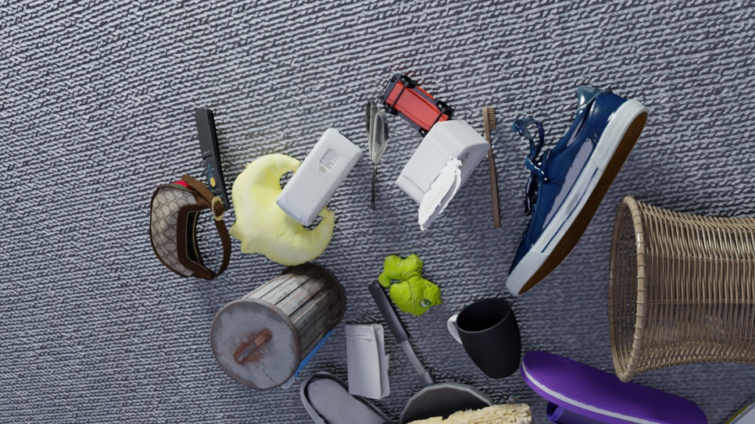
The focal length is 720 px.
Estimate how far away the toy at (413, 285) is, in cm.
106.2
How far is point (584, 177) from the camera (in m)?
0.88
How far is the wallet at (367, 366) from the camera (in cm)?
110.8
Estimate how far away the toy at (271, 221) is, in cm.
105.6
